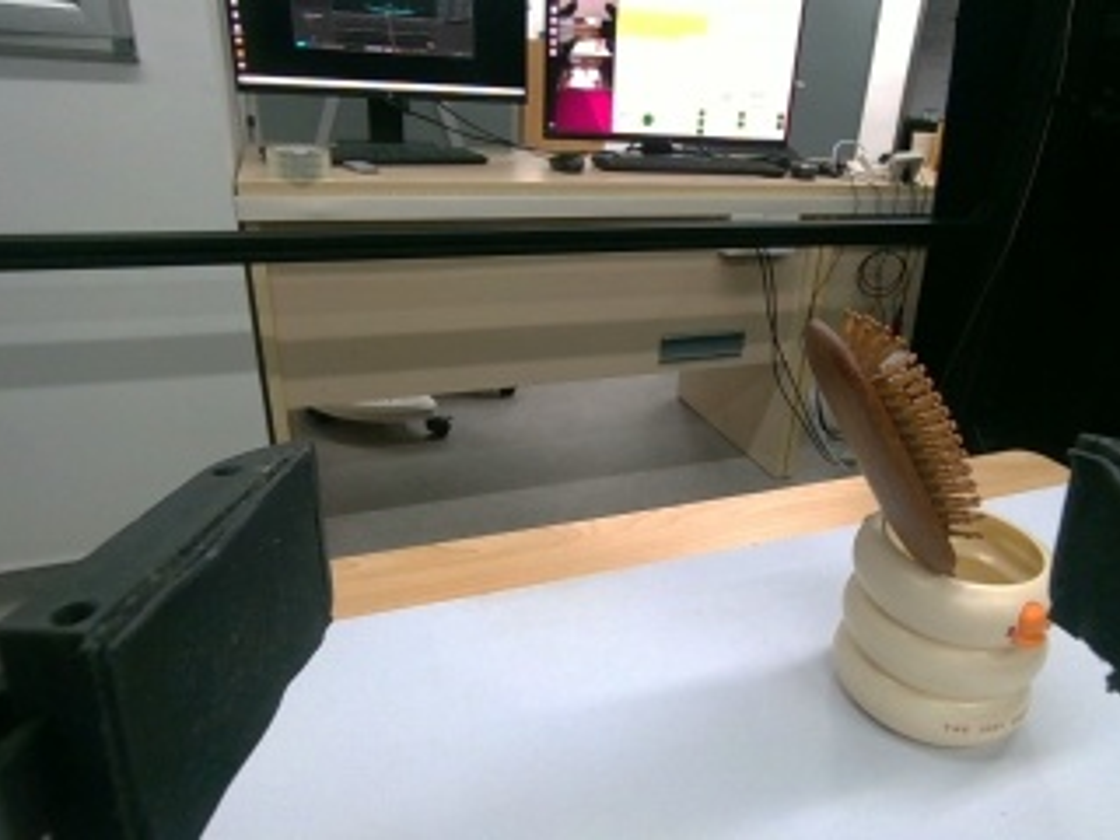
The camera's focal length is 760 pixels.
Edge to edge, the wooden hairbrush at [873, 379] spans 1.6 inches.
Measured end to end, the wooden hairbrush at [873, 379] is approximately 4.2 inches.
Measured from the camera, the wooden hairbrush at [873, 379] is 12.7 inches away.
